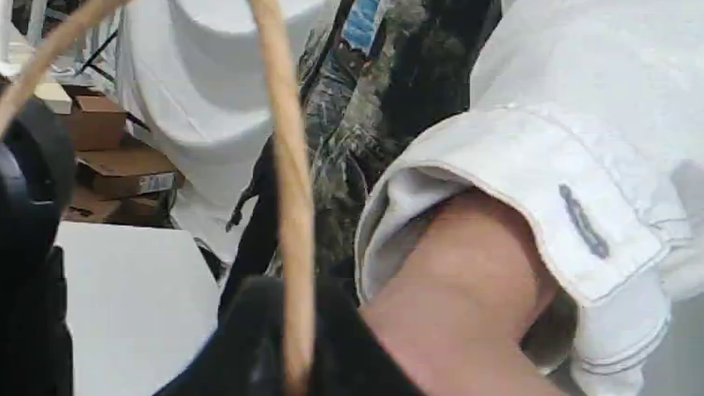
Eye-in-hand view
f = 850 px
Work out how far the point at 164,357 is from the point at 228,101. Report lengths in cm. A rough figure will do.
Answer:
186 cm
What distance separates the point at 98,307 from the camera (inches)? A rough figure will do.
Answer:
33 in
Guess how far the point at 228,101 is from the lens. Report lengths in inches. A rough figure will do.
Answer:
102 in
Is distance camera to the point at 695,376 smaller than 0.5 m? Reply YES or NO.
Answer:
NO
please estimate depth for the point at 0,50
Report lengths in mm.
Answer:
1361 mm
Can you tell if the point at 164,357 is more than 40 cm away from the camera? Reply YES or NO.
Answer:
YES
